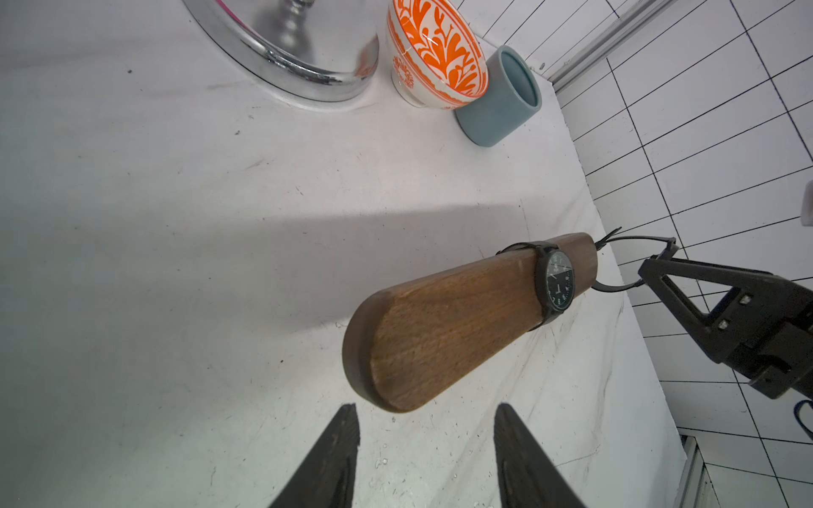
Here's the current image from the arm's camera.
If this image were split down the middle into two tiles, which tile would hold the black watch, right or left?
right
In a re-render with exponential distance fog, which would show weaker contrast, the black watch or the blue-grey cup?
the blue-grey cup
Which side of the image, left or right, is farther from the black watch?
left
